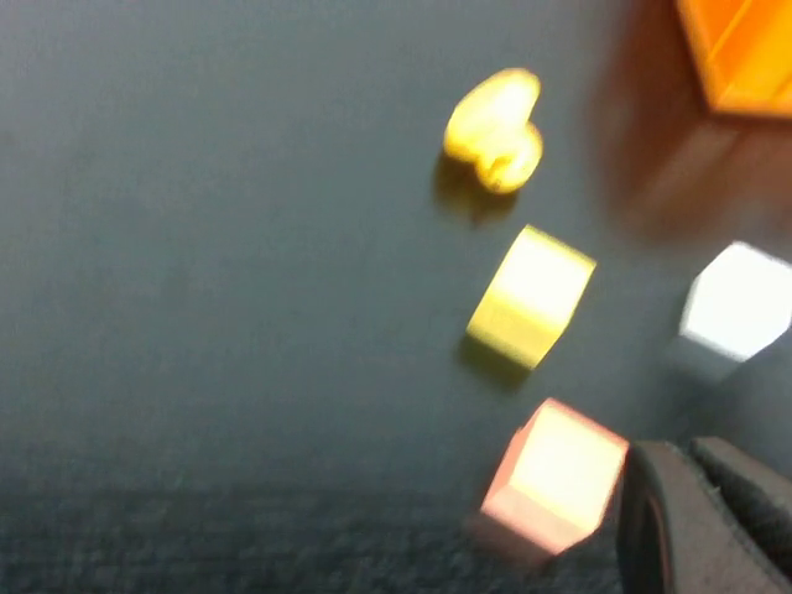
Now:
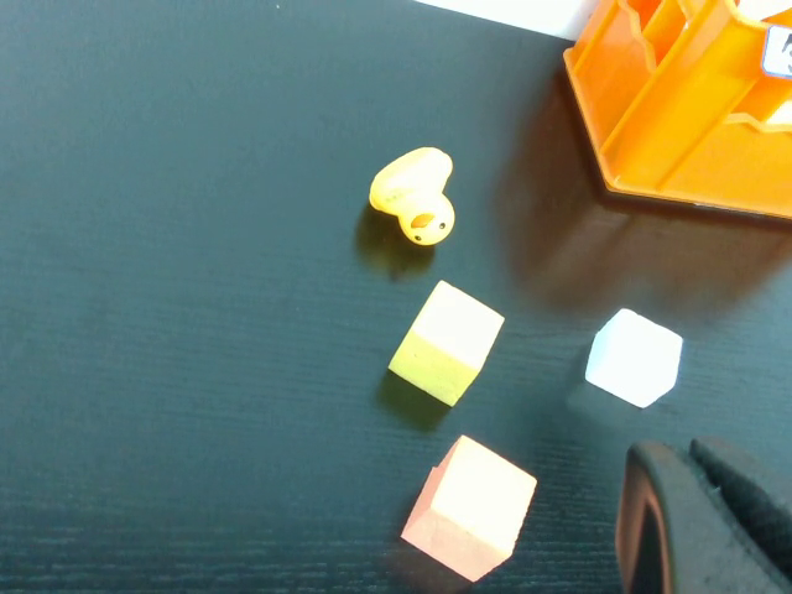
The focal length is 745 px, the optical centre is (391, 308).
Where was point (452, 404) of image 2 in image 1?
[536, 362]
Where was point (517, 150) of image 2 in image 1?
[612, 65]
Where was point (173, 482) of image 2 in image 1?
[255, 455]
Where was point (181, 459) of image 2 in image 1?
[261, 432]
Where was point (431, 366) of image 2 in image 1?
[512, 327]
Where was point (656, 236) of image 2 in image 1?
[772, 155]
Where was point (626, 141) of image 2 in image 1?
[738, 48]
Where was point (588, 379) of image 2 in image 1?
[689, 326]
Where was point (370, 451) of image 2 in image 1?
[450, 416]
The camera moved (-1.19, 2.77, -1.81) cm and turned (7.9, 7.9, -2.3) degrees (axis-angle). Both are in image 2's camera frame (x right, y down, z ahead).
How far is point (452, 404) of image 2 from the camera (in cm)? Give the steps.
Match in image 1: (536, 362)
Lens distortion: small
With the camera's turn undone = (536, 362) rotated by (-7.9, -7.9, 2.3) degrees = (429, 469)
Shift in y = 469 − 404 = 65 px
Pixels from centre = 469 − 308 = 161 px
Depth = (focal length × move down − pixels from centre × move ahead) ÷ shift = (745 × 2.77 − 161 × (-1.81)) ÷ 65 = (2063.65 − (-291.41)) ÷ 65 = 2355.06 ÷ 65 = 36.2 cm
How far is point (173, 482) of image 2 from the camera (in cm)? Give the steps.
Match in image 1: (255, 455)
Lens distortion: small
With the camera's turn undone = (255, 455) rotated by (-7.9, -7.9, 2.3) degrees = (129, 565)
Shift in y = 565 − 482 = 83 px
Pixels from centre = 565 − 308 = 257 px
Depth = (focal length × move down − pixels from centre × move ahead) ÷ shift = (745 × 2.77 − 257 × (-1.81)) ÷ 83 = (2063.65 − (-465.17)) ÷ 83 = 2528.82 ÷ 83 = 30.5 cm
